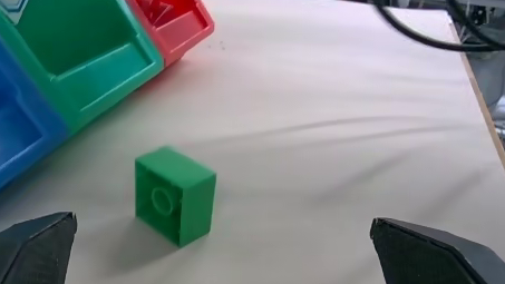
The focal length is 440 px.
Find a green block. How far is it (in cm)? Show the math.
Position in the image: (174, 196)
Edges: (175, 150), (175, 244)
Span in pixels = 244 - 150 = 94 px
Real span ≈ 4.1 cm
Distance from the camera = focal length * real span / span in pixels = 440 * 4.1 / 94 = 19.2 cm
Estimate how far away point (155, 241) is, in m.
0.193
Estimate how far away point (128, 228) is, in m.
0.199
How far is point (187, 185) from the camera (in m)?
0.175
